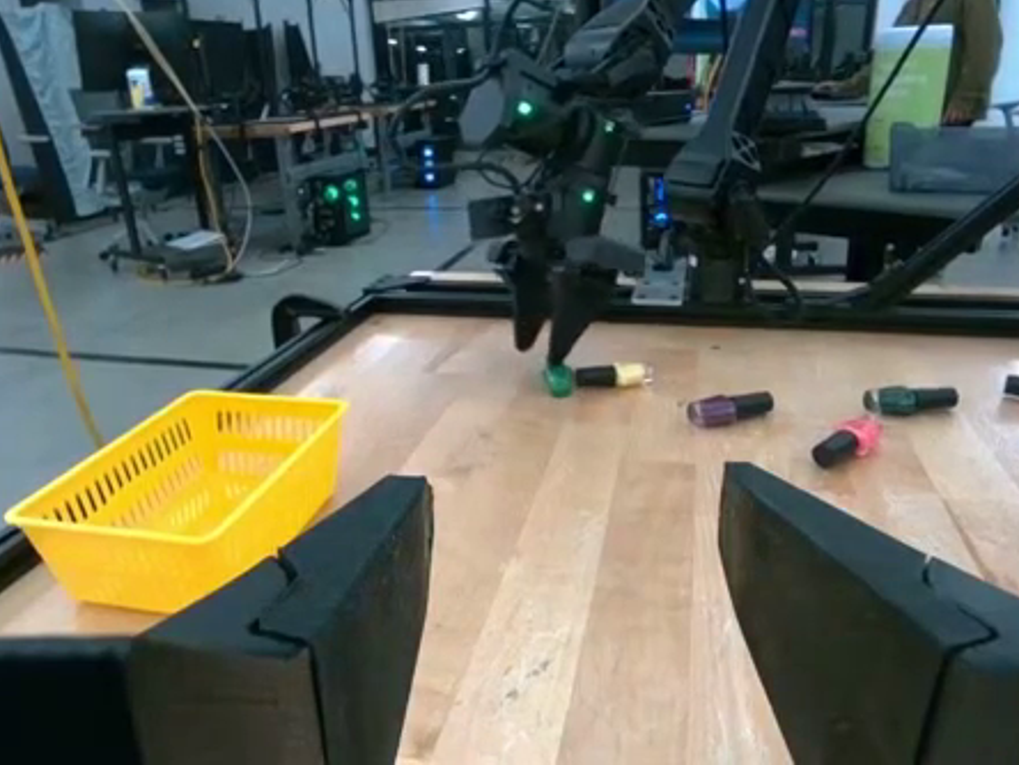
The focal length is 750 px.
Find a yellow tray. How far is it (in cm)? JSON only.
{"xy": [205, 488], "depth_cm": 46.4}
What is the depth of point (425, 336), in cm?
73.3
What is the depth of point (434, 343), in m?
0.711
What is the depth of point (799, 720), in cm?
8.2
